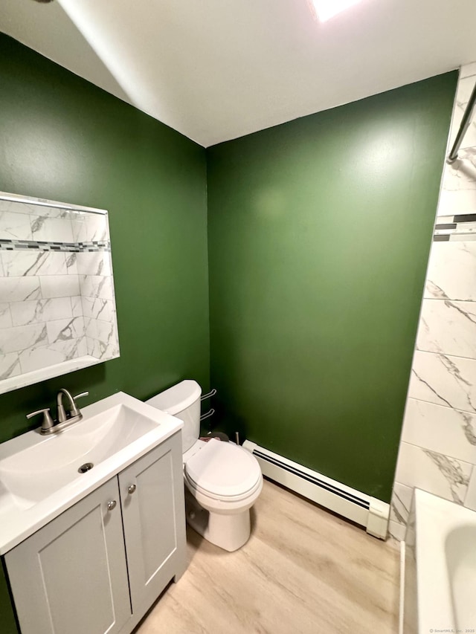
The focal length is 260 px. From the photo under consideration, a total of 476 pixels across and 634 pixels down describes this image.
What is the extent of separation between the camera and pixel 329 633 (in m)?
1.08

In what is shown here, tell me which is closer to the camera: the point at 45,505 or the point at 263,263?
the point at 45,505

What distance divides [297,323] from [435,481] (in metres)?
1.06

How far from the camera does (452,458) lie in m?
1.25

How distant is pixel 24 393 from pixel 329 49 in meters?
1.84

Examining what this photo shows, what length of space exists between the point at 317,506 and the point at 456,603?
74cm

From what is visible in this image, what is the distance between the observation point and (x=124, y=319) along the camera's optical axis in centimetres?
144

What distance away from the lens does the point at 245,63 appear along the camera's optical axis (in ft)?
3.44

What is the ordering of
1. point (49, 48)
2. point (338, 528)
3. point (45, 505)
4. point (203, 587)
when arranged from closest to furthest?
point (45, 505) < point (49, 48) < point (203, 587) < point (338, 528)

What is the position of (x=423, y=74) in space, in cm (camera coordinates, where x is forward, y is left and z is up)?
(109, -79, 103)

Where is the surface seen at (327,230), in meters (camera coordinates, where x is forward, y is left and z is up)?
(1.42, -0.50, 0.48)

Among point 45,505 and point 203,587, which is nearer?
point 45,505

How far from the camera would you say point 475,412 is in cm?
117

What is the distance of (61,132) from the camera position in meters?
1.10

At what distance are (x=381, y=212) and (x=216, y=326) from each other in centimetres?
128

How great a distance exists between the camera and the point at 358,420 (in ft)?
4.89

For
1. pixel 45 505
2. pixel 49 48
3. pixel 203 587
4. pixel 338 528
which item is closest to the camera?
pixel 45 505

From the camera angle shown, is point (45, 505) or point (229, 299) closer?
point (45, 505)

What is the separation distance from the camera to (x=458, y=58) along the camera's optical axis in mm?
1002

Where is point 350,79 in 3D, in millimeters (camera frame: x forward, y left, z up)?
(1127, -496, 1045)

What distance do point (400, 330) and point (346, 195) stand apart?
2.47 ft

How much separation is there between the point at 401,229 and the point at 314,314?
0.60m

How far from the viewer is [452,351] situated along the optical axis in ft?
3.87
